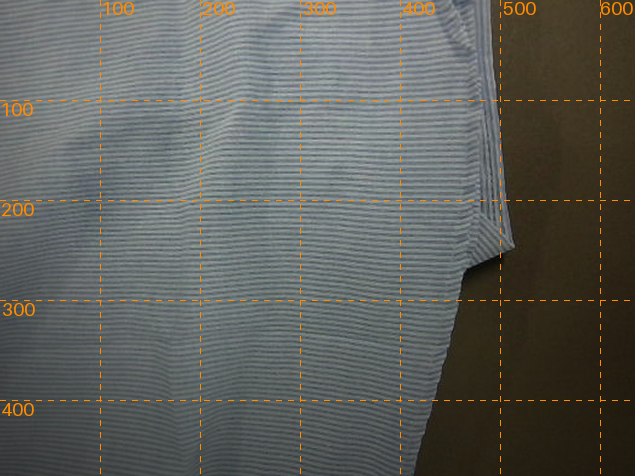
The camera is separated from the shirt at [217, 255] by 10.0 inches.
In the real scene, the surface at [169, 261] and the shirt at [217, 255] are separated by 1.0 inches, point to point.
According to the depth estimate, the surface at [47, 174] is 10.1 inches from the camera.
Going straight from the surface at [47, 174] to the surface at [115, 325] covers 3.0 inches.
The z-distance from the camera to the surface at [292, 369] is 10.2 inches.
